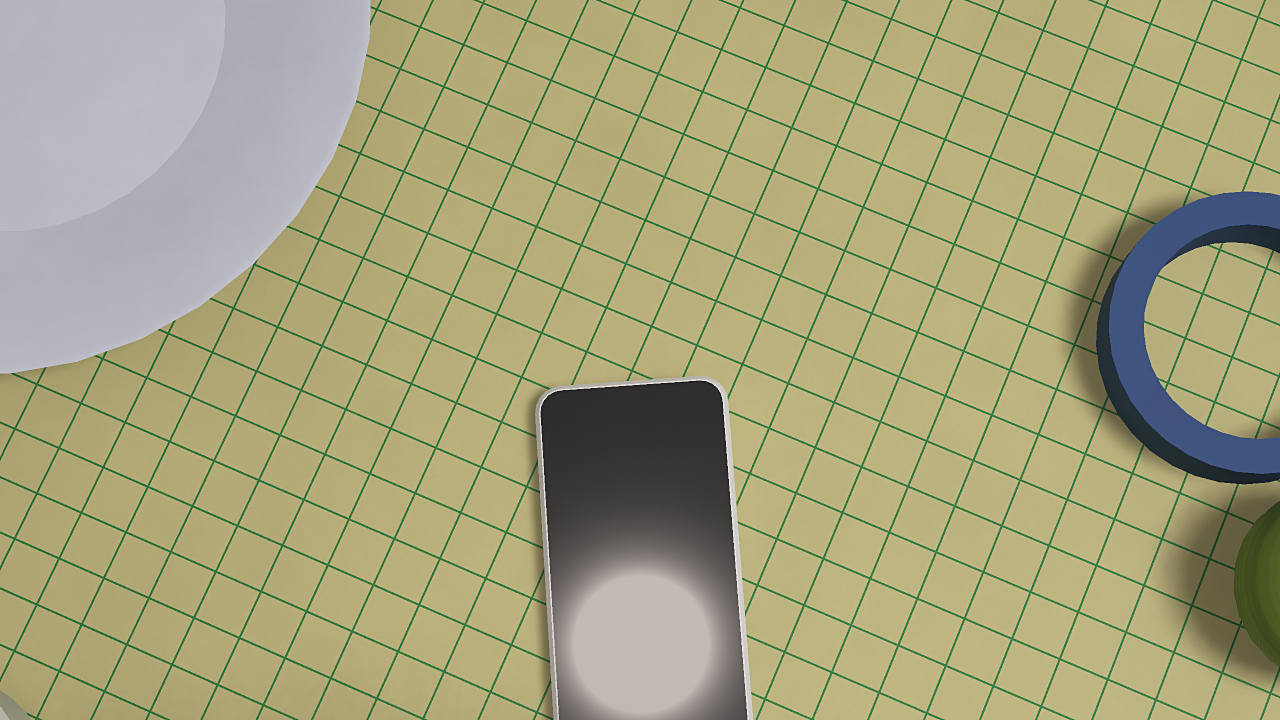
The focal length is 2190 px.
The camera is separated from the point at (490, 506) by 30.4 inches.
The estimated distance from the point at (573, 538) to the point at (940, 709) is 5.5 inches.
The camera sees the point at (411, 682) at a depth of 30.0 inches.
Going straight from the point at (490, 506) to the point at (33, 123) covers 8.7 inches.
